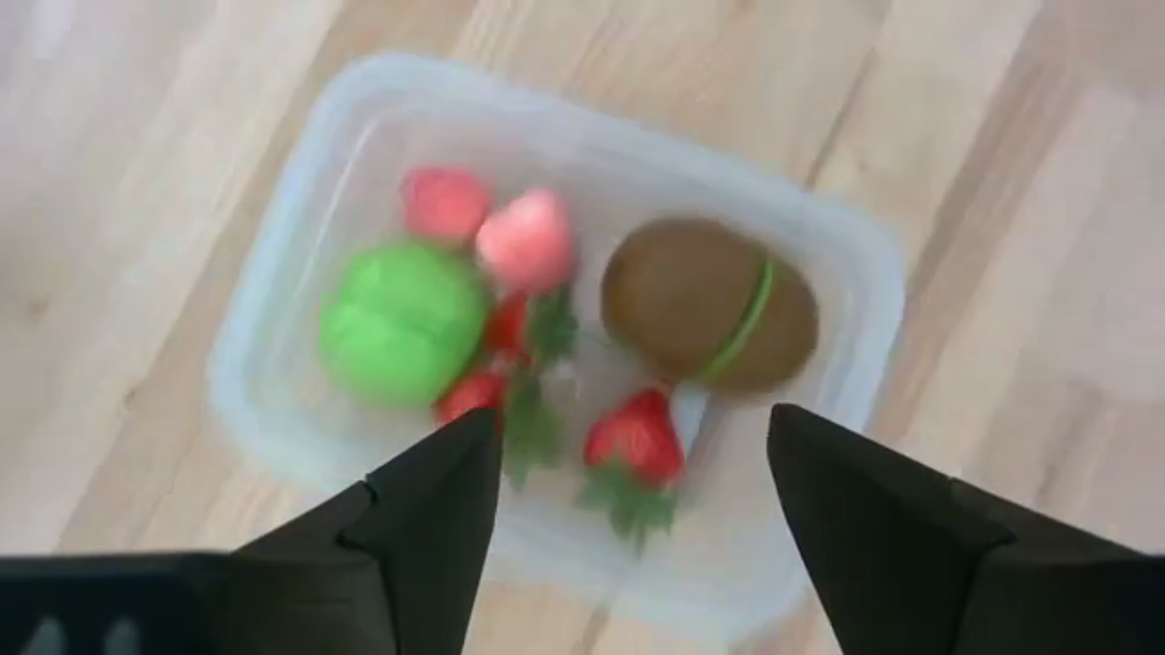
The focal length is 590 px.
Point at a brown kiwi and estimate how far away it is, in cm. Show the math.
Position in the image: (707, 304)
Opposite edges: (623, 244), (796, 374)
Apparent size = √((796 − 623)² + (374 − 244)²) = 216 px
True size ≈ 6.1 cm
Depth = focal length × true size / apparent size = 590 × 6.1 / 216 = 16.7 cm
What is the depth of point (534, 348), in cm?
19.0
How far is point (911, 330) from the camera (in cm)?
20.4
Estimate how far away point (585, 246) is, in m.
0.210
